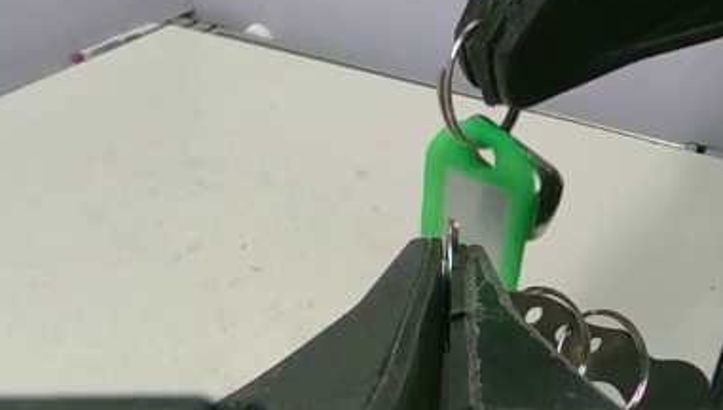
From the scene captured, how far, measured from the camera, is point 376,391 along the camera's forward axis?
82 mm

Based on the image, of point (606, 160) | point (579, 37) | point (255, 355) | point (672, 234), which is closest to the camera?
point (579, 37)

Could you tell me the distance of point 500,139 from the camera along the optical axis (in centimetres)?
14.6

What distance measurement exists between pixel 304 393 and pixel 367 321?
0.023m

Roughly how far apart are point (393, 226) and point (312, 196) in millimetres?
79

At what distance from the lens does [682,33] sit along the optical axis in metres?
0.145

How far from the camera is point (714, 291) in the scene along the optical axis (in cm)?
55.5

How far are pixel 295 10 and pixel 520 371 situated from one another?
0.948 metres

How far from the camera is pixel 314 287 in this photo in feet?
1.894

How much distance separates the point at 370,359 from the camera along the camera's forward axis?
91mm

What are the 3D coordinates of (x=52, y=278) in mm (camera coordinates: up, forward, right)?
(-49, 598, -208)

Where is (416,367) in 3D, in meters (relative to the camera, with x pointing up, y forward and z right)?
(-0.019, 0.098, 0.007)

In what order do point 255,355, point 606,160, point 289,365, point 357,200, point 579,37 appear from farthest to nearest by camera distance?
point 606,160 > point 357,200 > point 255,355 > point 579,37 > point 289,365

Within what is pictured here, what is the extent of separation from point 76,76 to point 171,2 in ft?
0.727

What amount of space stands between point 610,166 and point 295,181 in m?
0.274

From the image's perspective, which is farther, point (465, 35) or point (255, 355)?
point (255, 355)

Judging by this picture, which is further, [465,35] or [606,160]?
[606,160]

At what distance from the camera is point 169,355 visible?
526 mm

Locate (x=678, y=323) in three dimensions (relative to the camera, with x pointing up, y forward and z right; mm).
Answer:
(-80, 528, 212)

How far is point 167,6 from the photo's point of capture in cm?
105.4

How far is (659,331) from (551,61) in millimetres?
428

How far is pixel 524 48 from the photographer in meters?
0.137

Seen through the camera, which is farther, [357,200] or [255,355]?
[357,200]
